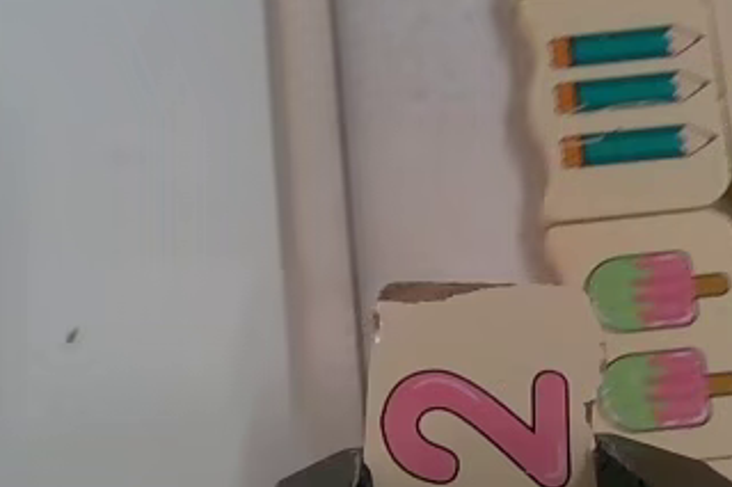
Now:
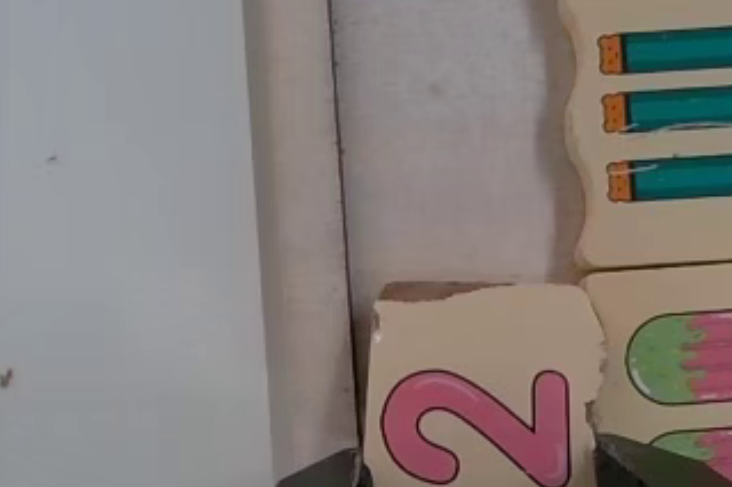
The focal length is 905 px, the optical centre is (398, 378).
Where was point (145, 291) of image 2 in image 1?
[188, 261]
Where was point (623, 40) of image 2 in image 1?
[570, 41]
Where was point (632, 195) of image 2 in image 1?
[583, 161]
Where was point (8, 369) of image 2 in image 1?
[76, 328]
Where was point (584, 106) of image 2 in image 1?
[540, 95]
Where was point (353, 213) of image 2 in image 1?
[356, 191]
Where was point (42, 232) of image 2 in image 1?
[106, 218]
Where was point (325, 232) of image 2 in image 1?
[334, 206]
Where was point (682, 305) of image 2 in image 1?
[630, 250]
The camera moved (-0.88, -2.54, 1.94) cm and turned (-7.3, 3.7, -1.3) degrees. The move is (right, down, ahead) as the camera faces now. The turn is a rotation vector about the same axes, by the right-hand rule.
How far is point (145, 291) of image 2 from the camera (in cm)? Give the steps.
Match in image 1: (188, 261)
Lens distortion: small
Without the rotation = (188, 261) rotated by (7.3, -3.7, 1.3) degrees = (123, 132)
Parallax in y = 132 − 291 = -159 px
Pixels from centre = 132 − 378 = -246 px
Depth = (focal length × move down − pixels from centre × move ahead) ÷ parallax = (905 × (-2.54) − (-246) × 1.94) ÷ (-159) = (-2298.7 − (-477.24)) ÷ (-159) = -1821.46 ÷ (-159) = 11.5 cm
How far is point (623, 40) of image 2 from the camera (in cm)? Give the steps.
Match in image 1: (570, 41)
Lens distortion: small
Without the rotation = (570, 41) rotated by (7.3, -3.7, 1.3) degrees = (527, -89)
Parallax in y = -89 − 40 = -129 px
Pixels from centre = -89 − 378 = -467 px
Depth = (focal length × move down − pixels from centre × move ahead) ÷ parallax = (905 × (-2.54) − (-467) × 1.94) ÷ (-129) = (-2298.7 − (-905.98)) ÷ (-129) = -1392.72 ÷ (-129) = 10.8 cm
